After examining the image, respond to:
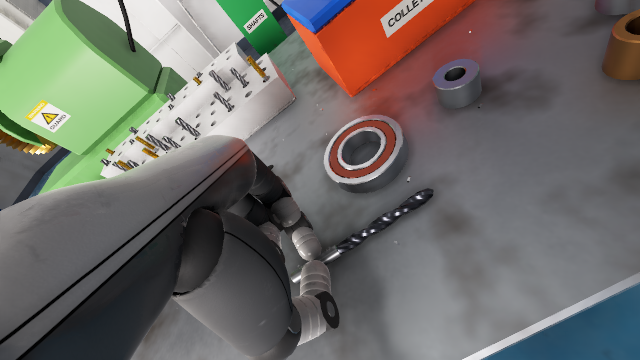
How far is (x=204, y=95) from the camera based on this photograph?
17.62 inches

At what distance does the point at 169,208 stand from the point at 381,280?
0.504ft

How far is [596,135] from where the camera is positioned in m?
0.167

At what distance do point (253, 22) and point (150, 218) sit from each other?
2.372ft

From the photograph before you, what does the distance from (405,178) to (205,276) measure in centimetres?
17.6

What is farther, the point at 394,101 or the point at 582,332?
the point at 582,332

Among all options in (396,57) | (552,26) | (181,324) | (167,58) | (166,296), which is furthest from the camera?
(167,58)

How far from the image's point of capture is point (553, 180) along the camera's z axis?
0.167m

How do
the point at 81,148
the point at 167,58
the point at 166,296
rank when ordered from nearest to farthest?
the point at 166,296
the point at 81,148
the point at 167,58

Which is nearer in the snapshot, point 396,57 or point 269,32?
point 396,57

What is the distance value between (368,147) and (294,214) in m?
0.103

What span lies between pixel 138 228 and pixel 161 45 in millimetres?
2034

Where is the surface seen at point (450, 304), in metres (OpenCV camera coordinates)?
(0.080, 0.077, 0.161)

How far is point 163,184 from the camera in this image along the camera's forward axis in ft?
0.303

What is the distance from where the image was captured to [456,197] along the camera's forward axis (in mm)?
193

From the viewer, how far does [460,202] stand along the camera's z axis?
190mm

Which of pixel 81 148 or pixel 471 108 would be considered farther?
pixel 81 148

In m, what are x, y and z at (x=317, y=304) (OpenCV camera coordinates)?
(-0.002, 0.078, 0.164)

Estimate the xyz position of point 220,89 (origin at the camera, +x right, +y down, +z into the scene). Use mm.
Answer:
(-171, -155, 449)

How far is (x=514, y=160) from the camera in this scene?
18.5cm

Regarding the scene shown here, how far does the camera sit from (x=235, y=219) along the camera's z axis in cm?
10.7

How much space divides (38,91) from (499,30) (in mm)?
789

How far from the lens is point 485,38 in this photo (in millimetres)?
257
